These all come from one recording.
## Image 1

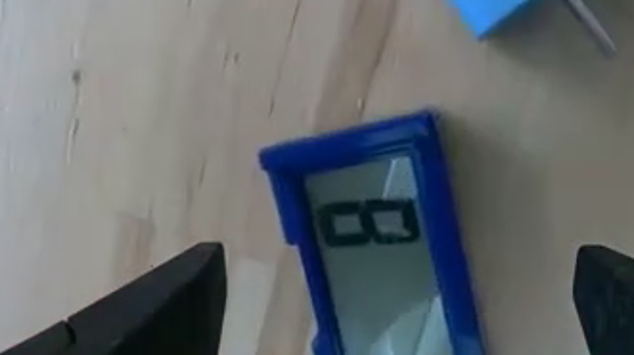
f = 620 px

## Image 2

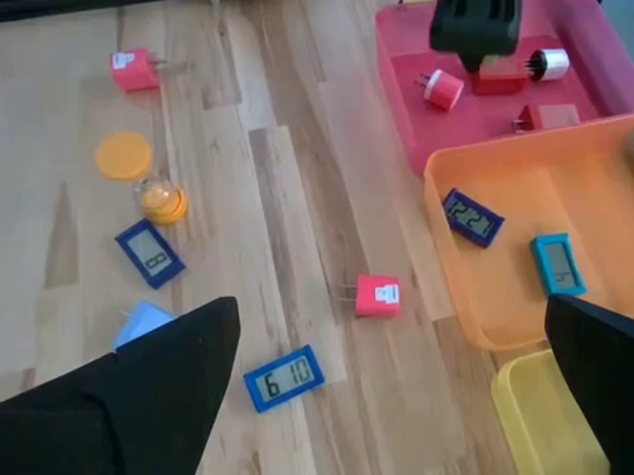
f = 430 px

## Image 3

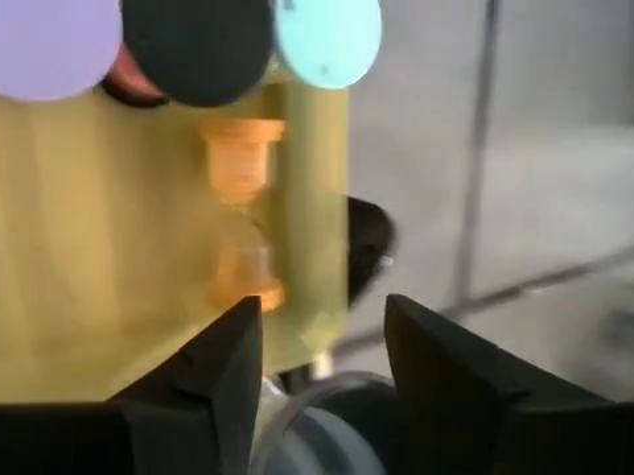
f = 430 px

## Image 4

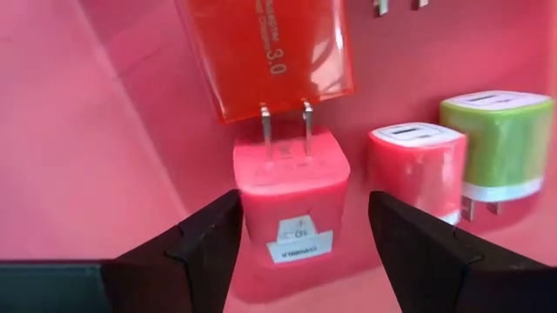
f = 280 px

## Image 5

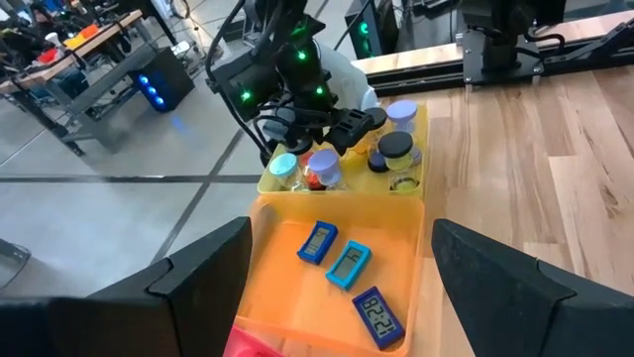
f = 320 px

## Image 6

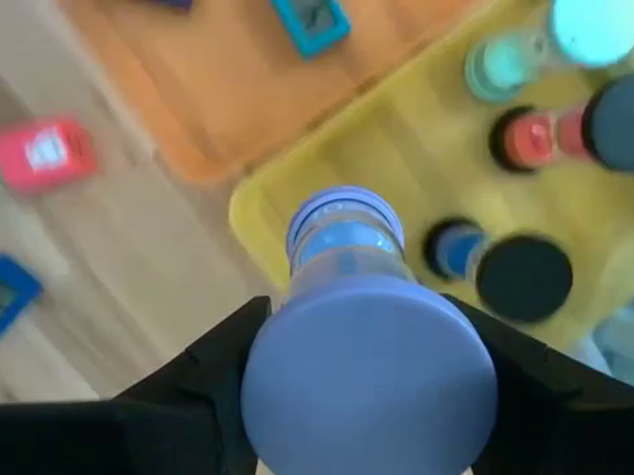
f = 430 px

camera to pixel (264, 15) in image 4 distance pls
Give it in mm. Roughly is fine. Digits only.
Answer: 72
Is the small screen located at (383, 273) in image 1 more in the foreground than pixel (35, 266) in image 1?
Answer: yes
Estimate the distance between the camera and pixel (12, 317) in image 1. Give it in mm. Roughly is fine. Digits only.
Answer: 163
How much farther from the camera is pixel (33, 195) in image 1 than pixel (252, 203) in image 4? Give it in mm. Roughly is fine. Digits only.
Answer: 72
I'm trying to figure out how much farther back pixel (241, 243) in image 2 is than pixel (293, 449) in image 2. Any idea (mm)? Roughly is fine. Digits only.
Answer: 71
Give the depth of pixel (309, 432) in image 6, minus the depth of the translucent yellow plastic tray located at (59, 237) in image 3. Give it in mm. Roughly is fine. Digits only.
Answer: -130
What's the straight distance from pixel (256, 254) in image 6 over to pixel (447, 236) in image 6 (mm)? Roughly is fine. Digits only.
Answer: 131
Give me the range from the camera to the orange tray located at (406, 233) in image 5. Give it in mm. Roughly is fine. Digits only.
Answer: 442
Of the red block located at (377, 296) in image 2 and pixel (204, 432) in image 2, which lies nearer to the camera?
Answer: pixel (204, 432) in image 2
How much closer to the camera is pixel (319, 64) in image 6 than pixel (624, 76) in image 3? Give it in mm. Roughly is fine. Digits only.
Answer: 1881
